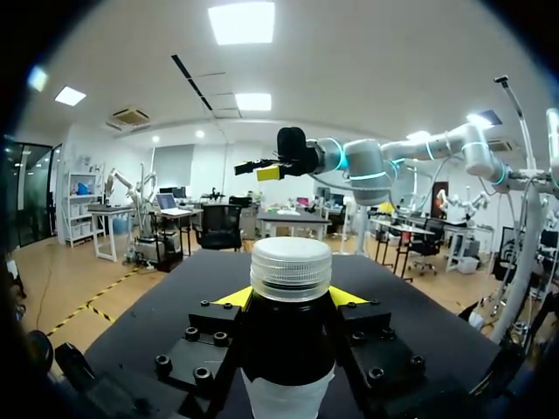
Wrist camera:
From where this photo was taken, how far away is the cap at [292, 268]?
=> 79 mm.
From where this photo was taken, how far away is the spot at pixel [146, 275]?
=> 1670 mm.
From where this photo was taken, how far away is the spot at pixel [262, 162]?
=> 423 mm.
